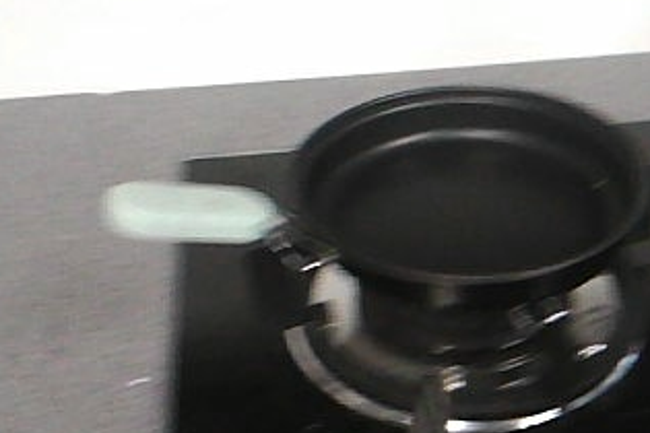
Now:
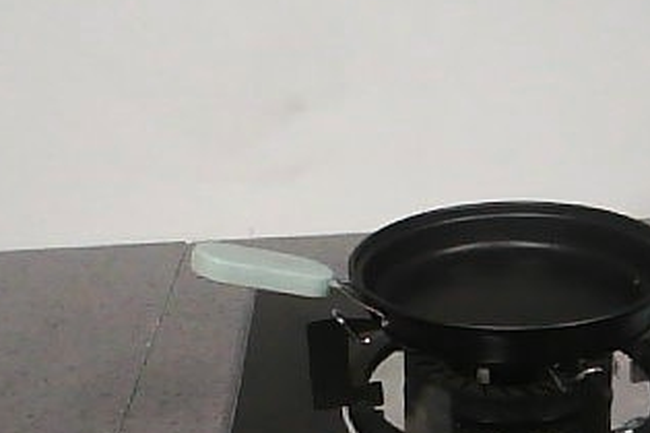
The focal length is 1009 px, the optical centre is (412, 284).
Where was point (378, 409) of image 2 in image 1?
[330, 326]
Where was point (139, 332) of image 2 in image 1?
[61, 220]
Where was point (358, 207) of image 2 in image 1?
[290, 50]
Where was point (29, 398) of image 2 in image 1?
out of view
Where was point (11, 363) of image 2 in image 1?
out of view
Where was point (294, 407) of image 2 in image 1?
[240, 318]
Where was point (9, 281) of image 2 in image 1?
out of view
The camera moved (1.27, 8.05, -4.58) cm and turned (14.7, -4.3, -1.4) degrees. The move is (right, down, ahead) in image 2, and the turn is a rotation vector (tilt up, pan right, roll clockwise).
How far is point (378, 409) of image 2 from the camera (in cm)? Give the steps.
Match in image 1: (330, 326)
Lens distortion: small
With the camera's turn undone = (330, 326) rotated by (-14.7, 4.3, 1.4) degrees = (400, 592)
Shift in y = 592 − 409 = 183 px
Pixels from centre = 592 − 284 = 308 px
Depth = (focal length × move down − pixels from centre × move ahead) / shift = (1009 × 8.05 − 308 × (-4.58)) / 183 = (8122.45 − (-1410.64)) / 183 = 9533.09 / 183 = 52.1 cm
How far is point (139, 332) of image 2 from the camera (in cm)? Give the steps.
Match in image 1: (61, 220)
Lens distortion: small
With the camera's turn undone = (61, 220) rotated by (-14.7, 4.3, 1.4) degrees = (138, 472)
Shift in y = 472 − 332 = 140 px
Pixels from centre = 472 − 284 = 188 px
Depth = (focal length × move down − pixels from centre × move ahead) / shift = (1009 × 8.05 − 188 × (-4.58)) / 140 = (8122.45 − (-861.04)) / 140 = 8983.49 / 140 = 64.2 cm
